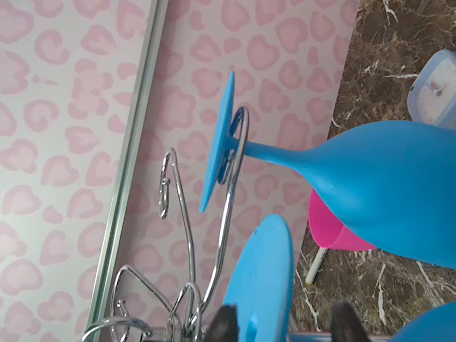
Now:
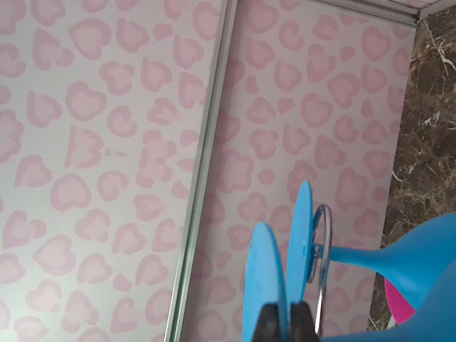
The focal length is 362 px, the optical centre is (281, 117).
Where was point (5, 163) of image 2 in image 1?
out of view
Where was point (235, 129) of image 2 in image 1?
[177, 65]
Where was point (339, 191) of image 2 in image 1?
[281, 135]
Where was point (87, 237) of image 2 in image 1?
[13, 167]
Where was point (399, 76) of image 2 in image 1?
[346, 26]
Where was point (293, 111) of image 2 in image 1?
[239, 52]
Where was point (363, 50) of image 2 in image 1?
out of view
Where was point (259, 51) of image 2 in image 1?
out of view
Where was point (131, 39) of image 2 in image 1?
out of view
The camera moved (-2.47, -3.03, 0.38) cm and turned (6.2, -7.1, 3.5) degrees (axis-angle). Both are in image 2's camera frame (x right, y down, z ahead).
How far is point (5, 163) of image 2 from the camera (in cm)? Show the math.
Same point in image 1: out of view, so can't triangulate
Depth ~ 67.6 cm
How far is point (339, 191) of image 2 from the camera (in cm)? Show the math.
Same point in image 1: (281, 135)
Lens distortion: small, but non-square pixels can throw off triangulation
Depth ~ 80.1 cm
